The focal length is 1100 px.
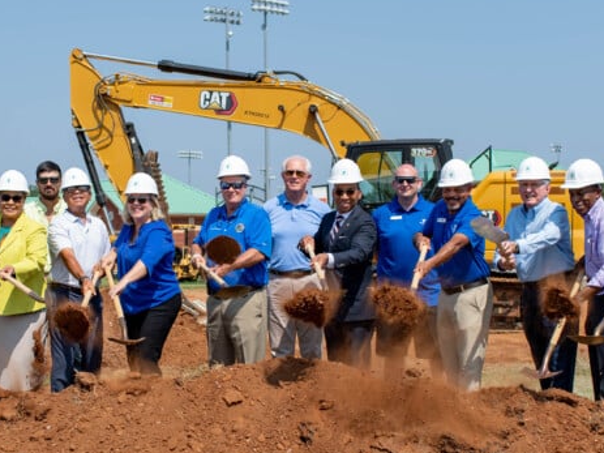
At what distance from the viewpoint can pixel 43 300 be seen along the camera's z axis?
25.9 feet

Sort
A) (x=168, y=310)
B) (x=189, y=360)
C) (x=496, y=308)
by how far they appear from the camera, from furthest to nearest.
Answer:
(x=496, y=308) → (x=189, y=360) → (x=168, y=310)

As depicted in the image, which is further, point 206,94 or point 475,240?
point 206,94

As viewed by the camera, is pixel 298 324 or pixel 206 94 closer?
pixel 298 324

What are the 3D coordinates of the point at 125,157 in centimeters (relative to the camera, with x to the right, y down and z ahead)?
(-320, -126, 1989)

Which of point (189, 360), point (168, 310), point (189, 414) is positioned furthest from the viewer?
point (189, 360)

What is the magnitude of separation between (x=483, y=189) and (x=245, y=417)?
11.0m

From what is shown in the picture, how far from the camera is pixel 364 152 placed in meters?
17.4

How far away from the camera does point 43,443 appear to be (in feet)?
21.5

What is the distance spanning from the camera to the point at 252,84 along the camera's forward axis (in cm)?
1894

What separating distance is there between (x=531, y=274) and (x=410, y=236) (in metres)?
0.92

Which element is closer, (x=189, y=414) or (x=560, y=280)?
(x=189, y=414)

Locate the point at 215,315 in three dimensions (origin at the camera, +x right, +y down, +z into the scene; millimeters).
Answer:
(-646, 665, 8216)

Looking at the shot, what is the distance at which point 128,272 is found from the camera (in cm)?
781

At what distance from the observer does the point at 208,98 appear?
19.3 m

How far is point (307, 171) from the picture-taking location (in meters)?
8.49

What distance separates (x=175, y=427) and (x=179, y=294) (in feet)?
5.07

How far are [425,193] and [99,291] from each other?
31.1 ft

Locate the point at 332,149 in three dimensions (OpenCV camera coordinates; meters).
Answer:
(0.49, -1.28, 18.54)

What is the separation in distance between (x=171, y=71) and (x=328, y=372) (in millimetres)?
12775

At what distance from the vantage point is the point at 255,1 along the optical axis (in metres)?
43.0

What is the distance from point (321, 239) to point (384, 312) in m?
0.98

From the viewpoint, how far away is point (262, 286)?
817cm
